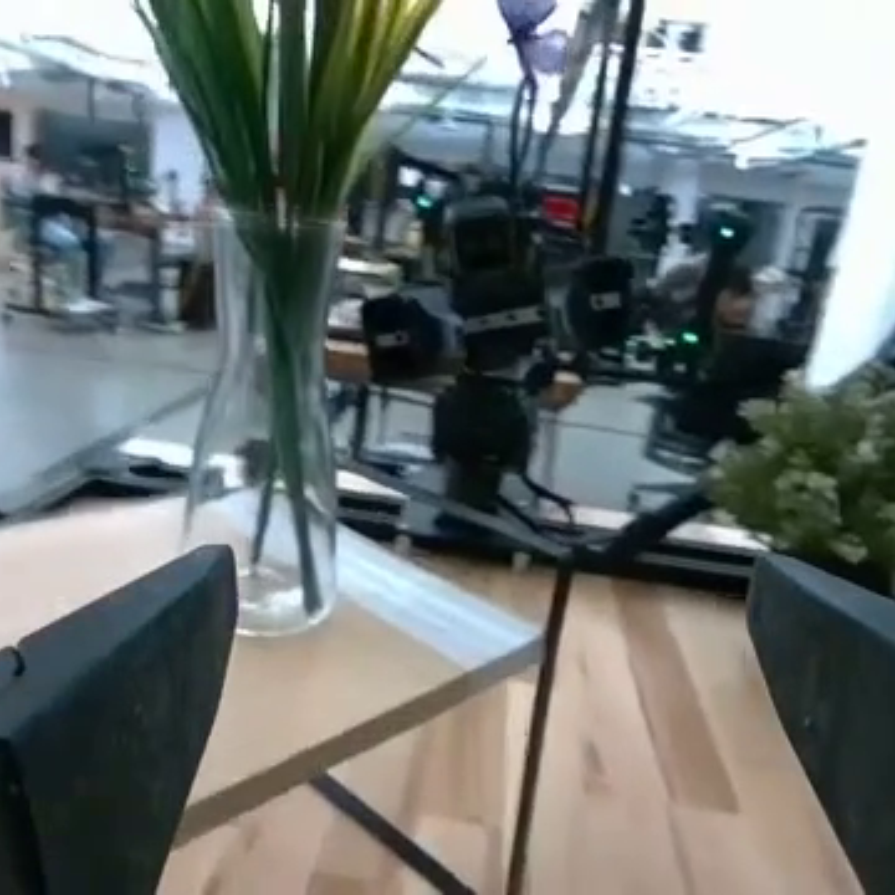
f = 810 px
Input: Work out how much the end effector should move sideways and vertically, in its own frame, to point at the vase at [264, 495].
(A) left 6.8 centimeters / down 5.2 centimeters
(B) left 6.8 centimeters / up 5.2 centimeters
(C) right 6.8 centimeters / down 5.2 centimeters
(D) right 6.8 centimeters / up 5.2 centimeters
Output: (A) left 6.8 centimeters / down 5.2 centimeters
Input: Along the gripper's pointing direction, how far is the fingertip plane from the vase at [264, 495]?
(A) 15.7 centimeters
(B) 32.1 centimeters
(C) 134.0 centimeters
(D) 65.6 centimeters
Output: (A) 15.7 centimeters
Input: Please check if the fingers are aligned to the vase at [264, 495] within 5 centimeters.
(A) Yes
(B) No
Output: (B) No
